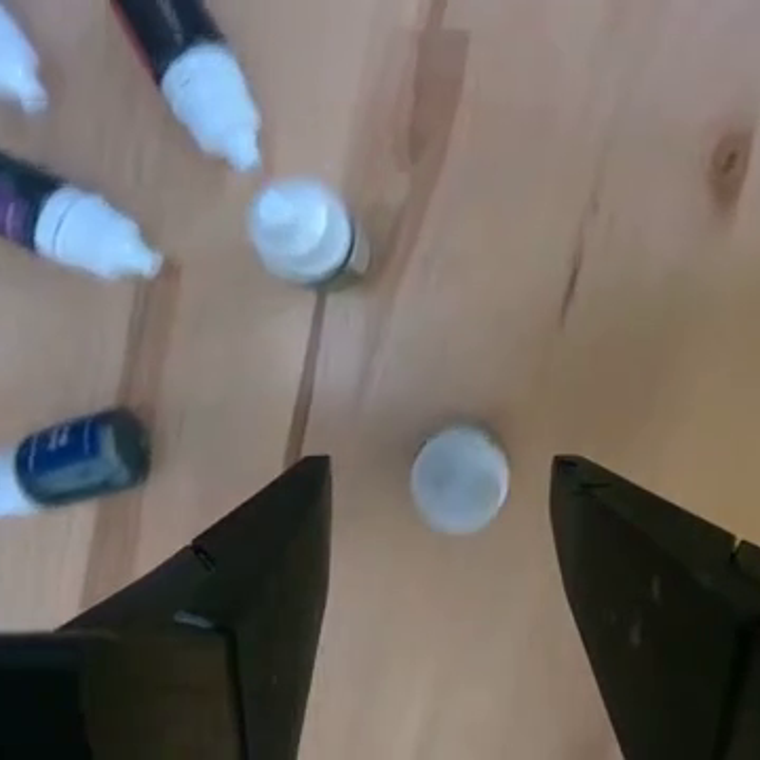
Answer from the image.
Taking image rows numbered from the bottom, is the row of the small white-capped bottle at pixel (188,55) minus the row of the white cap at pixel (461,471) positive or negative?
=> Positive.
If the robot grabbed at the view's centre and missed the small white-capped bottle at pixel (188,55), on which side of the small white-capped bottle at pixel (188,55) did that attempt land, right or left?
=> Right.
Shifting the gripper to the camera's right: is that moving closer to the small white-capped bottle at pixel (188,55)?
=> No.
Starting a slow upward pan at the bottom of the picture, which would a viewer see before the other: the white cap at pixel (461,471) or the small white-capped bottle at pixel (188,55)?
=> The white cap.
